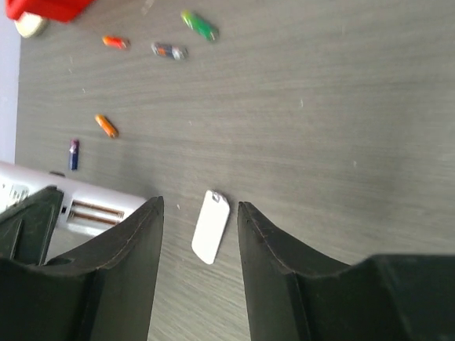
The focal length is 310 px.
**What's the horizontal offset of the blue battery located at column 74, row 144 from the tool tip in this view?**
Left: 17.7 centimeters

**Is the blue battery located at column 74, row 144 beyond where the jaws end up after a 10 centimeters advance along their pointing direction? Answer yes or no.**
Yes

